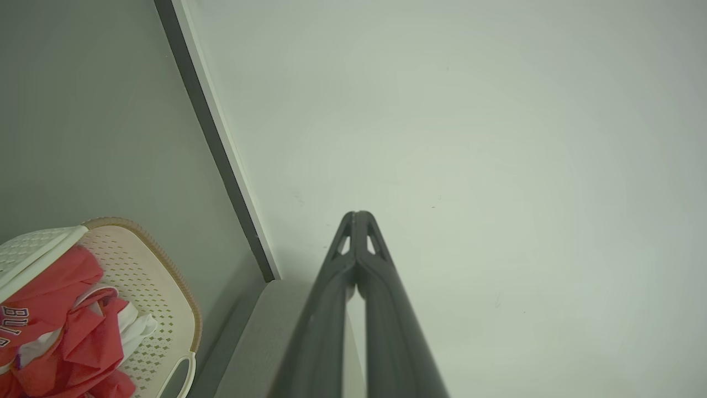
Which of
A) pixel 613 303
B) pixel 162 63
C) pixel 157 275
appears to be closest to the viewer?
pixel 157 275

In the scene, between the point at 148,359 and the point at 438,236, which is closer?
the point at 148,359

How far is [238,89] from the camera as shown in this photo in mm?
606

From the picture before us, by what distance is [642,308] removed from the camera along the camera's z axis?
0.719 m

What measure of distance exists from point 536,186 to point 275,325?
29.78 inches

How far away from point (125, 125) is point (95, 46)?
0.129 metres

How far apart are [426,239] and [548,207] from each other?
0.311 meters

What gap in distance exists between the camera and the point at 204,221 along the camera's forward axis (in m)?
0.681

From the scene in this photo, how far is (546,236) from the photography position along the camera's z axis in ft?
2.308

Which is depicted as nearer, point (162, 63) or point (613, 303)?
point (162, 63)

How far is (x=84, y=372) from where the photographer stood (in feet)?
1.150

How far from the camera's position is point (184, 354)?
46.9 cm

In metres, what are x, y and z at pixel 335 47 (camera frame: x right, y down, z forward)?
(-0.039, -0.339, 0.548)

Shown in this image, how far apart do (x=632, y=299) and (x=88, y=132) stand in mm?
1295

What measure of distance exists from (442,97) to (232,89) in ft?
1.546

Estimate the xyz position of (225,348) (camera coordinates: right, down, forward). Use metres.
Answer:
(-0.341, 0.360, 0.701)

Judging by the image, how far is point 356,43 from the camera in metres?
0.541

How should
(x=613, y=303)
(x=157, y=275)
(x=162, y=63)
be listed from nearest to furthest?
(x=157, y=275) < (x=162, y=63) < (x=613, y=303)

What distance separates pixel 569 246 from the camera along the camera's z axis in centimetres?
69.6

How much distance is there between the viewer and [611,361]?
770 millimetres

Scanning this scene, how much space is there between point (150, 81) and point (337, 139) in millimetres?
399

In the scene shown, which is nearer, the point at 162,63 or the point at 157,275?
the point at 157,275

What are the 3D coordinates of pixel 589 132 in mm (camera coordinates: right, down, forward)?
(510, -174, 568)
